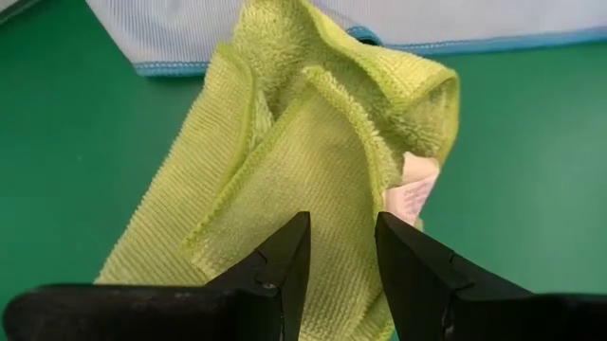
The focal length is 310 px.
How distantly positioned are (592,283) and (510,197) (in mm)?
65

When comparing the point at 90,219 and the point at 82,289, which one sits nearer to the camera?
the point at 82,289

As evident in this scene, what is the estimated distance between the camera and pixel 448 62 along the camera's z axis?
16.0cm

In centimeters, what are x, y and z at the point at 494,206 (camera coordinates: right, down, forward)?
(10.3, 1.8, 16.6)

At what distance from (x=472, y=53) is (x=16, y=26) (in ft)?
0.754

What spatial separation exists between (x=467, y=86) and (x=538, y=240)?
0.306 feet

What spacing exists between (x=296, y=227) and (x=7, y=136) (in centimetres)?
16.5

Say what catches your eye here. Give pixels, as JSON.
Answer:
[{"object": "unreadable tag", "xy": [414, 189]}]

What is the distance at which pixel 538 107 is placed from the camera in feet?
0.546

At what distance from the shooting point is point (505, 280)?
60 mm

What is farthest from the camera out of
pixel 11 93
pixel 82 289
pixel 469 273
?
pixel 11 93

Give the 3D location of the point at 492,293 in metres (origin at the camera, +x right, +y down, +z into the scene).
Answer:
(0.034, 0.022, 0.055)

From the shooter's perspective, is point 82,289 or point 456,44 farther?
point 456,44

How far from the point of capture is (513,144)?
6.56 inches

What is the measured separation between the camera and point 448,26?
15.5 cm

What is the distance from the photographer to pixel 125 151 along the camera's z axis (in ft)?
0.512

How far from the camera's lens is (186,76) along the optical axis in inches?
6.00

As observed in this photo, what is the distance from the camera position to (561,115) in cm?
16.7
